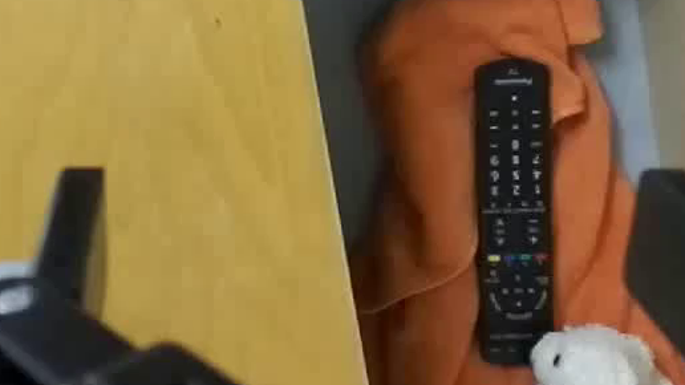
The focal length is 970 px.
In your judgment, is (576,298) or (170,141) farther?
(576,298)

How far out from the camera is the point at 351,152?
0.756 m

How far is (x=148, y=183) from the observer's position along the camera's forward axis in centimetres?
49.4

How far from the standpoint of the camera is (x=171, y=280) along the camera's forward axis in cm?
50.4

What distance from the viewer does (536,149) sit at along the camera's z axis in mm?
704

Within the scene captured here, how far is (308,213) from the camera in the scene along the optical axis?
1.653 feet

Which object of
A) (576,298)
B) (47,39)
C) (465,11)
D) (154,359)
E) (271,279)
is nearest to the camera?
(154,359)

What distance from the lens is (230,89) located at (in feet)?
1.606

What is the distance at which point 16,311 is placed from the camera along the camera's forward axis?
110mm

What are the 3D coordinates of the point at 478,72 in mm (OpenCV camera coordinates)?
(92, -84, 693)

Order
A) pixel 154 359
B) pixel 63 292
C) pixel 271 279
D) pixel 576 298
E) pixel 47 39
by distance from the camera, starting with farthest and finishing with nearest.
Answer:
1. pixel 576 298
2. pixel 271 279
3. pixel 47 39
4. pixel 63 292
5. pixel 154 359

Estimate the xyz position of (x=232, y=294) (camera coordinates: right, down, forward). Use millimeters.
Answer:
(-57, 52, 508)

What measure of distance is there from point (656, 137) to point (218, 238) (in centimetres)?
38.4

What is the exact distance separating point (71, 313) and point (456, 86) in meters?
0.605

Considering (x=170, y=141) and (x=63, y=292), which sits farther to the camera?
(x=170, y=141)

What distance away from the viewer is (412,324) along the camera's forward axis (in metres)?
0.718

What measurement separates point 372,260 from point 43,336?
62.8 cm

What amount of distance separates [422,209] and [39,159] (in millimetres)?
306

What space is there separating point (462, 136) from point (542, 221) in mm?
80

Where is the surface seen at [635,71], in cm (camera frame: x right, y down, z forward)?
(20.9, -9.0, 74.8)

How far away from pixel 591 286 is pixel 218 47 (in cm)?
37.2

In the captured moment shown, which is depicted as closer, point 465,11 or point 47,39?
point 47,39

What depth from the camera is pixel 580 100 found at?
70.4 cm
